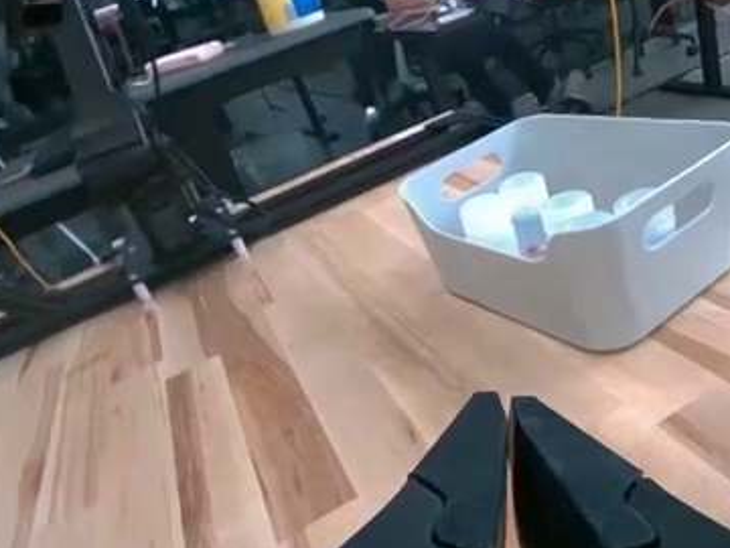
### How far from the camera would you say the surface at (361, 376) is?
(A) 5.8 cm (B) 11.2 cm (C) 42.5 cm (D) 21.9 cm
(C)

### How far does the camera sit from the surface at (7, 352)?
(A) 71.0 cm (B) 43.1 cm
(A)

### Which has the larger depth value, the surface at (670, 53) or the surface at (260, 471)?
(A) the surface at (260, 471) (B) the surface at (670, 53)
(B)

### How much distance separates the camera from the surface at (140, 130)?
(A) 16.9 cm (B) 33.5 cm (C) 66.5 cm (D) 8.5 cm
(C)

